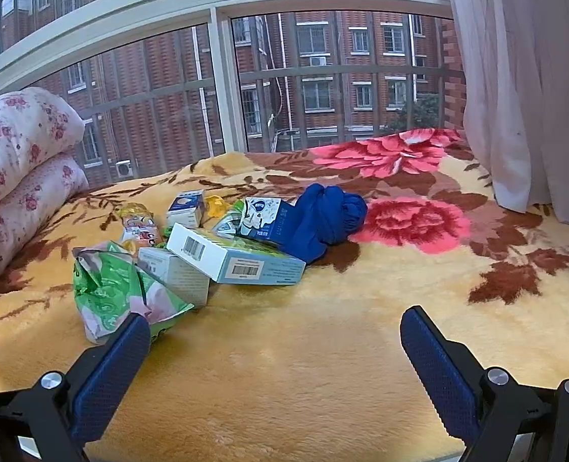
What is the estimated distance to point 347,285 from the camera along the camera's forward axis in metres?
0.356

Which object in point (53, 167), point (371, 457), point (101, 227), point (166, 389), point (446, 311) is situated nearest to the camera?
point (371, 457)

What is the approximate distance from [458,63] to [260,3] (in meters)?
0.609

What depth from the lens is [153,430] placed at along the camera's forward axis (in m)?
0.187

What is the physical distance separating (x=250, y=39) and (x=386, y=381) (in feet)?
2.640

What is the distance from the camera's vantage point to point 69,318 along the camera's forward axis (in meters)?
0.300

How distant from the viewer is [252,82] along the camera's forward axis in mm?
755

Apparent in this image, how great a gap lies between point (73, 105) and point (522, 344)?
3.879 ft

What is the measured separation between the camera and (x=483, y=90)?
477 millimetres

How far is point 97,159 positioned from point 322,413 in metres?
1.013

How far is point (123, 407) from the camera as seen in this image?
0.199 meters

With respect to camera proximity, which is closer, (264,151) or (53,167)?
(53,167)

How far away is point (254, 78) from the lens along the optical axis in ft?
2.467

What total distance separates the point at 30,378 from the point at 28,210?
17.24 inches

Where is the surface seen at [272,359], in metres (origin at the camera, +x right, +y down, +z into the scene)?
(-0.010, 0.107, 0.243)

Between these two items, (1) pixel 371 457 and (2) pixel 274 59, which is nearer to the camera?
(1) pixel 371 457

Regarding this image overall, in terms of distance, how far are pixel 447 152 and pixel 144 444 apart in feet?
2.624

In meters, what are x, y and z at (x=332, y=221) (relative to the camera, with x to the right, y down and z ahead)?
(0.062, -0.012, 0.398)

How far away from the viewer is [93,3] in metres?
0.499

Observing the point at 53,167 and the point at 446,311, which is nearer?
the point at 446,311

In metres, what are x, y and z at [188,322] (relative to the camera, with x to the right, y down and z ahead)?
(-0.096, 0.093, 0.293)

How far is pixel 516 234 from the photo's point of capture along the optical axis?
1.298 ft

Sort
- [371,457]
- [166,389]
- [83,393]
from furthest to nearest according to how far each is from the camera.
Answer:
[166,389] → [371,457] → [83,393]
